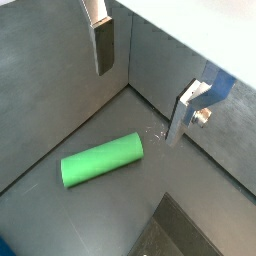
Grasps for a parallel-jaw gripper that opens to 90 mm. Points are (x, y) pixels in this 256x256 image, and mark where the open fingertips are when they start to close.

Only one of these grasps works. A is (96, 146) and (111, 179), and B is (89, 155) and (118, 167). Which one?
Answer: A

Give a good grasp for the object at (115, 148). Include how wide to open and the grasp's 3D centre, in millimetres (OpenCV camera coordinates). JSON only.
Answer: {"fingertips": [[98, 139], [108, 188]], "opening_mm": 85, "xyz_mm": [-43, 48, 307]}

